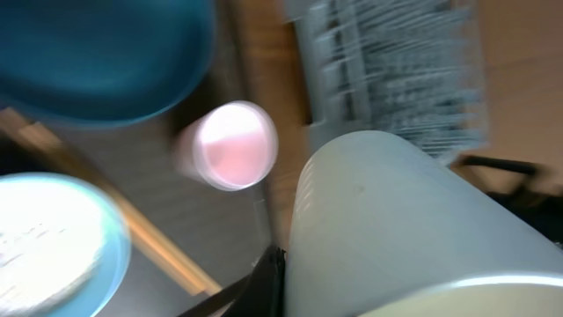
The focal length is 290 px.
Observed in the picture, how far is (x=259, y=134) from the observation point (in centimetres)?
27.3

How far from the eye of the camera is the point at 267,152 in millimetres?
276

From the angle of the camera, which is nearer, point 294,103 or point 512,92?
point 294,103

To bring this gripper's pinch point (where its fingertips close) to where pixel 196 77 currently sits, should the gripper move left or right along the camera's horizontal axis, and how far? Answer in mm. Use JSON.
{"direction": "left", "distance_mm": 81}

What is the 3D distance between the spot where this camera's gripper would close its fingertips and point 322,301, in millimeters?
42

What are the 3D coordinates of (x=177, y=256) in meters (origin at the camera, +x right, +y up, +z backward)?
(-0.113, -0.104, -0.302)

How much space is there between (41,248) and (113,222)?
0.190ft

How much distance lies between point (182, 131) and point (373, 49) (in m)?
0.391

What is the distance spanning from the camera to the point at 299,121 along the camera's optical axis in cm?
42.9

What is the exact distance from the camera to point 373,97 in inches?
20.56

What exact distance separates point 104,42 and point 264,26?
0.202 meters

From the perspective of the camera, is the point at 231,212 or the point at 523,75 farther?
the point at 523,75

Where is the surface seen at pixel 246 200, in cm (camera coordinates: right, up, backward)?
(-4.7, -5.2, -36.1)

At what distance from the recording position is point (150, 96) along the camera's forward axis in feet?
0.871

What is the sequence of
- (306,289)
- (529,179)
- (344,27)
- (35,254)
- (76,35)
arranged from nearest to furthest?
1. (306,289)
2. (35,254)
3. (76,35)
4. (529,179)
5. (344,27)

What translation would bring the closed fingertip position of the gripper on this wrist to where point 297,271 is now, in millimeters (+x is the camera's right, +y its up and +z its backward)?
(5, 5, 23)

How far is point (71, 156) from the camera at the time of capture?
0.243m

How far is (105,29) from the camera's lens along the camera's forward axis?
259 mm

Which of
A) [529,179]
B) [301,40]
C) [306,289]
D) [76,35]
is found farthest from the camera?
[301,40]

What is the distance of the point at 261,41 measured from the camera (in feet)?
1.260

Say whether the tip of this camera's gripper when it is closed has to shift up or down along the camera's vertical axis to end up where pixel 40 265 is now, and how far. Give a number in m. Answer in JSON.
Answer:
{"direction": "down", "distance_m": 0.049}

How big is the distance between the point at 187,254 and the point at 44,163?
0.513 feet

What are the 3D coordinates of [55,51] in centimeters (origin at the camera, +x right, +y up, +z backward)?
(-19.0, 8.9, -23.5)

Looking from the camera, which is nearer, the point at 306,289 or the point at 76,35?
the point at 306,289

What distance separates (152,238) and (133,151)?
8.9 cm

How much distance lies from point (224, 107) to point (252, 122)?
1.28 inches

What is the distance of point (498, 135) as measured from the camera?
73.3 cm
